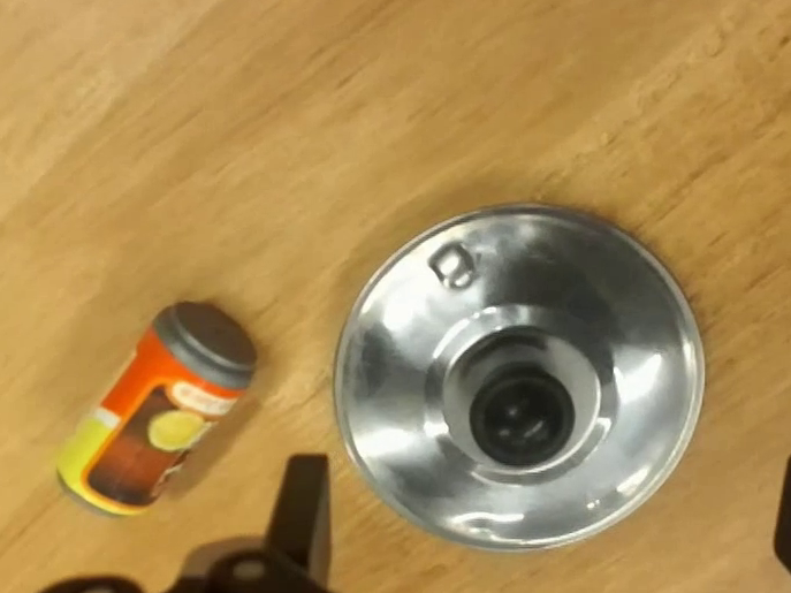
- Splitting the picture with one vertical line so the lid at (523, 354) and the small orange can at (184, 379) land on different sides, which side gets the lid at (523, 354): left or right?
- right
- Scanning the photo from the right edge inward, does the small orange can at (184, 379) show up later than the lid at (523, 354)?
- yes
